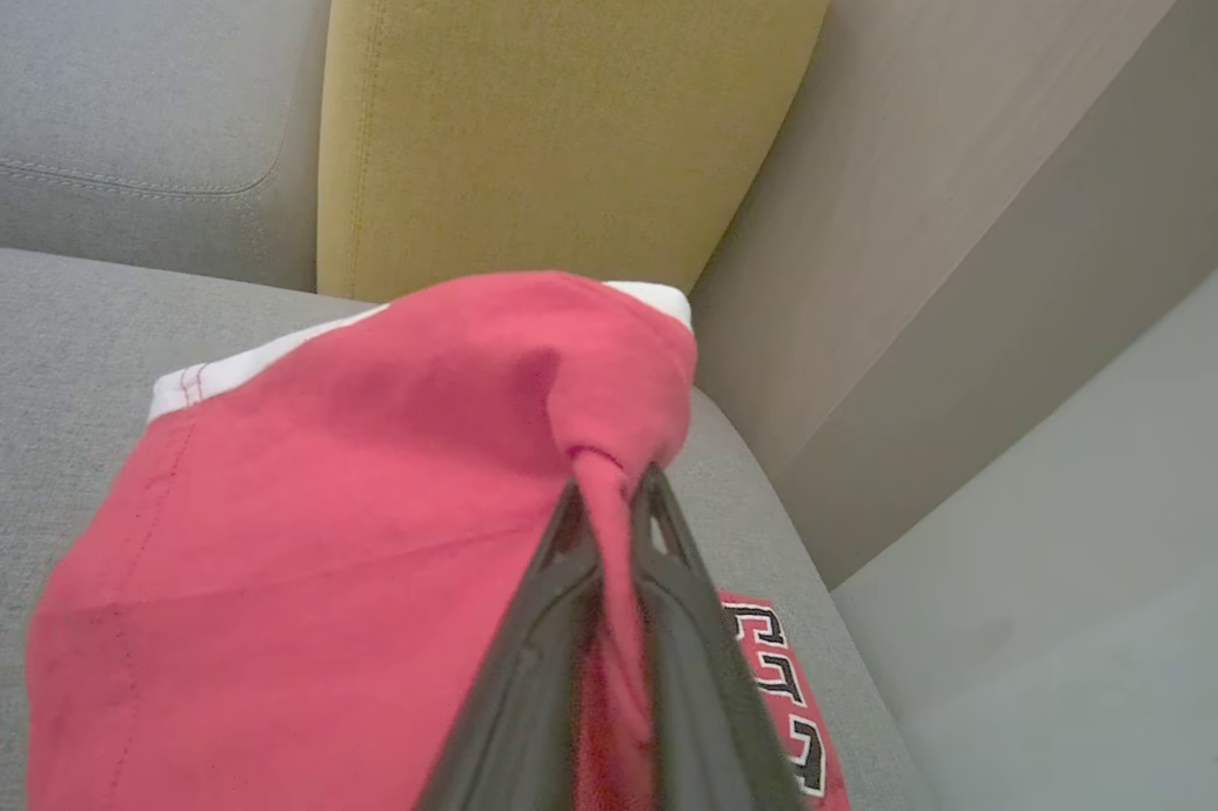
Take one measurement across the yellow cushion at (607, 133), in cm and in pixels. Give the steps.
Physical size ≈ 31.4 cm
Edges: (321, 133), (775, 133)
Apparent size = 775 - 321 = 454 px
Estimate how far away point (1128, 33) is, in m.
0.24
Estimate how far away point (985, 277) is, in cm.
32.5
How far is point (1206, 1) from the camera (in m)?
0.23
